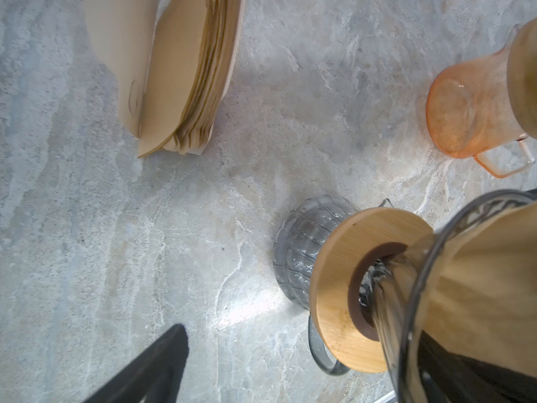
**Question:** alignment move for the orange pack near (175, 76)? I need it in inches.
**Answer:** 3.3 in to the left, then 3.7 in up.

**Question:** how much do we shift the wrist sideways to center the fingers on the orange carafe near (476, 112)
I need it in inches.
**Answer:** 7.2 in to the right.

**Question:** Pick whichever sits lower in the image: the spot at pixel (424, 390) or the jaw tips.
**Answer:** The spot at pixel (424, 390).

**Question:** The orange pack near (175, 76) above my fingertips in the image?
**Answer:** Yes.

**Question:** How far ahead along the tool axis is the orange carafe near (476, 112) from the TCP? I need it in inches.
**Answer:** ~7.0 in.

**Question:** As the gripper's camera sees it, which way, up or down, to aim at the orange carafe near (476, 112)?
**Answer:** Up.

